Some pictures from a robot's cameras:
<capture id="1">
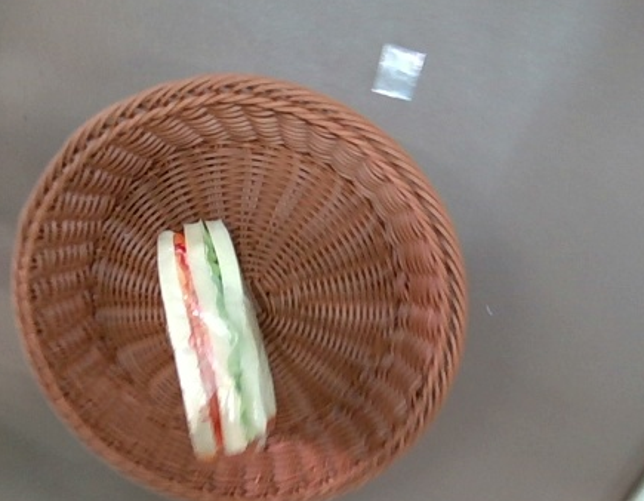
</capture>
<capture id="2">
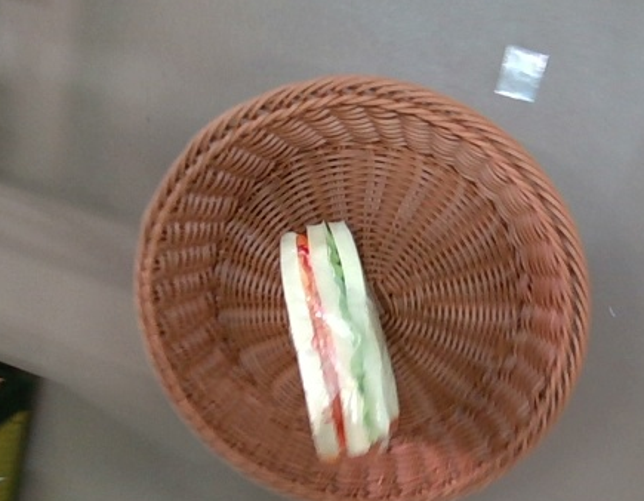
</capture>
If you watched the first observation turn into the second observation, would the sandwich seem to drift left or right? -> right
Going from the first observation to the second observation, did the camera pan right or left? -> left
